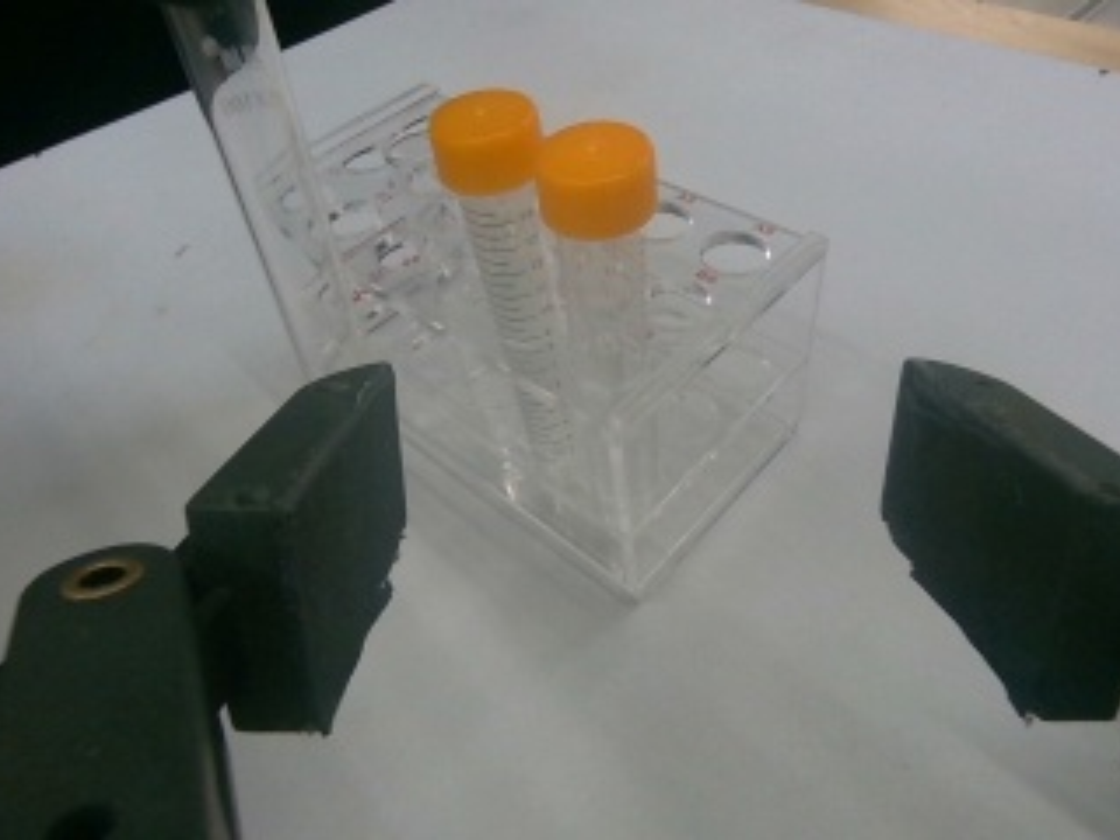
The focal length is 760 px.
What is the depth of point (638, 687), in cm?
19.1
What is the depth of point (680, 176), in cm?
34.1
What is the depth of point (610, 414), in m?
0.157
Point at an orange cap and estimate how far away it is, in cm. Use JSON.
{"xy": [593, 169], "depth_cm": 12.5}
